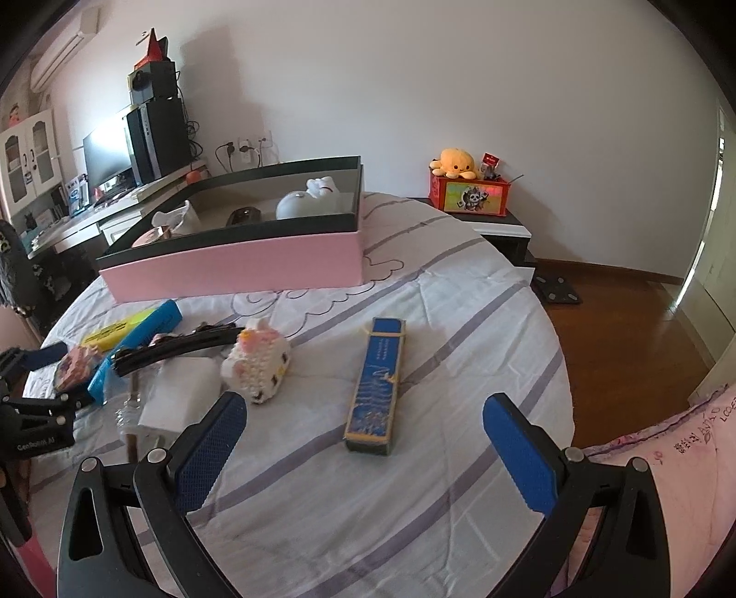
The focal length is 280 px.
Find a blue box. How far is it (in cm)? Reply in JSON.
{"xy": [369, 426], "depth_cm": 11.6}
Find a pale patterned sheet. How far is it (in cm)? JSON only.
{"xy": [300, 515], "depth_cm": 9.5}
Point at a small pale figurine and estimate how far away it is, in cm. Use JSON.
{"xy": [254, 368], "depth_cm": 13.3}
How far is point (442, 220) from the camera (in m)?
0.298
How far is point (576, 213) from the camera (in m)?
1.195
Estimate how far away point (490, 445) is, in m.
0.113
